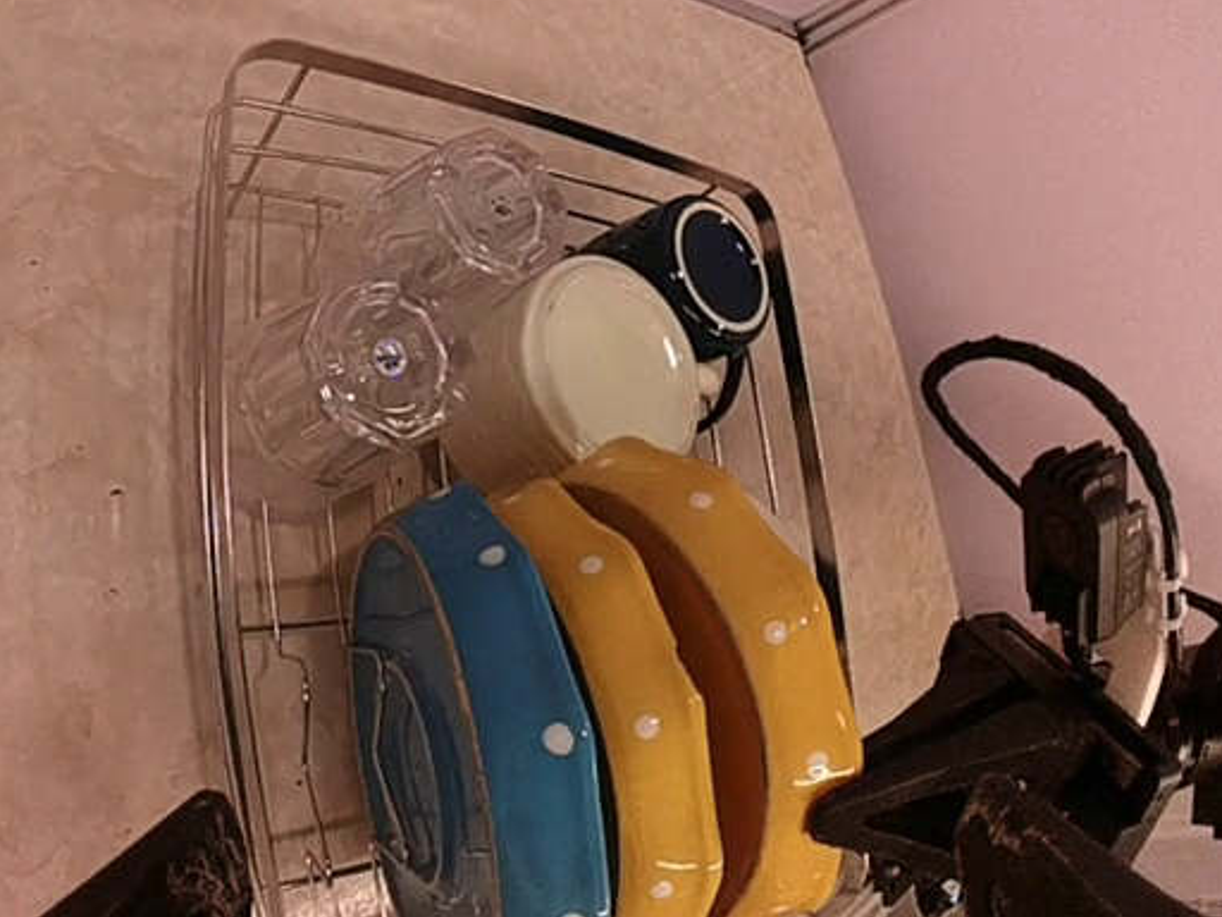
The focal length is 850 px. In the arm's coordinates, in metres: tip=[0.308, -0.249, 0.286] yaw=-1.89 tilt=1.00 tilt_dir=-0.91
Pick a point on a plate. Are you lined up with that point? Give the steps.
Plate: at (478, 743)
Where the gripper would land if lowered vertically: (147, 717)
Gap right in the image ≈ 0.045 m
Gap up in the image ≈ 0.005 m, after correcting for the viewing angle (in raw pixels, the point is below the landing spot)
Image right, in the arm's axes = (cos(yaw), sin(yaw)) = (cos(-1.89), sin(-1.89)) = (-0.314, -0.949)
Image up, in the arm's axes = (-sin(yaw), cos(yaw)) = (0.949, -0.314)
Move = gap right × image right + gap up × image up = 0.045 × (-0.314, -0.949) + 0.005 × (0.949, -0.314) = (-0.009, -0.044) m
Goal = tip + move = (0.308, -0.249) + (-0.009, -0.044) = (0.299, -0.293) m
Distance to move = √((-0.009)² + (-0.044)²) = 0.045 m
Lined up (within 0.02 m)? 0.045 ≥ 0.02, so no
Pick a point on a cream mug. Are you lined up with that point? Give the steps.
Cream mug: at (583, 361)
Where the gripper would land if lowered vertically: (147, 717)
Gap right in the image ≈ 0.137 m
Gap up in the image ≈ 0.149 m
Image right, in the arm's axes = (cos(yaw), sin(yaw)) = (cos(-1.89), sin(-1.89)) = (-0.314, -0.949)
Image up, in the arm's axes = (-sin(yaw), cos(yaw)) = (0.949, -0.314)
Move = gap right × image right + gap up × image up = 0.137 × (-0.314, -0.949) + 0.149 × (0.949, -0.314) = (0.098, -0.177) m
Goal = tip + move = (0.308, -0.249) + (0.098, -0.177) = (0.406, -0.426) m
Distance to move = √(0.098² + (-0.177)²) = 0.202 m
Lined up (within 0.02 m)? 0.202 ≥ 0.02, so no
